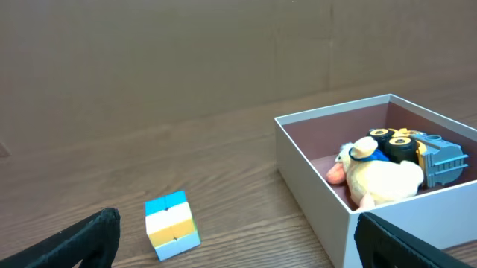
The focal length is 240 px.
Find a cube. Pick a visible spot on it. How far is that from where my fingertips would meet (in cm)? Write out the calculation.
Where the fingertips would meet: pixel (237, 220), depth ≈ 9.5 cm
Cube: pixel (171, 229), depth ≈ 25.9 cm
Forward = object depth - fingertip depth = 25.9 - 9.5 = 16.4 cm
Right of the fingertips ≈ -7.2 cm
Down from the fingertips ≈ 6.8 cm
Distance = √(forward² + right² + down²) = √(16.4² + (-7.2)² + 6.8²) = 19.2 cm
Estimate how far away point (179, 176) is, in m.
0.411
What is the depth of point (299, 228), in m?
0.289
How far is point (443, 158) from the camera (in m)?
0.268
